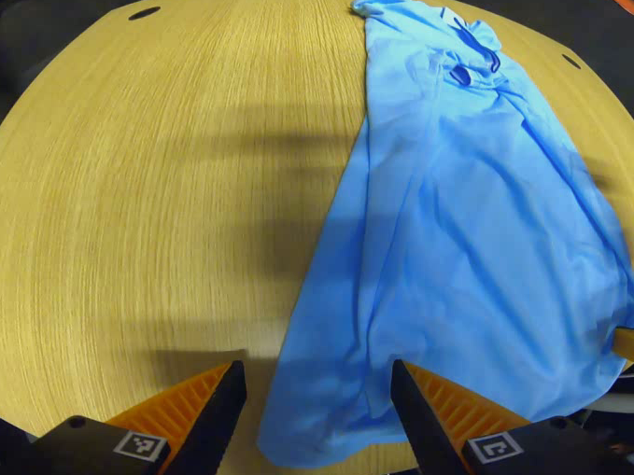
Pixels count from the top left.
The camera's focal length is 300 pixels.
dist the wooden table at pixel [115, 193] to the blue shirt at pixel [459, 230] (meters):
0.234
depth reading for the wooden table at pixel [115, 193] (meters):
0.173
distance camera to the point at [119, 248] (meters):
0.161
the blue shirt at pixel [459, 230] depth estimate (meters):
0.176
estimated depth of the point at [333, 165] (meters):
0.191
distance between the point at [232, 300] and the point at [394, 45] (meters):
0.296
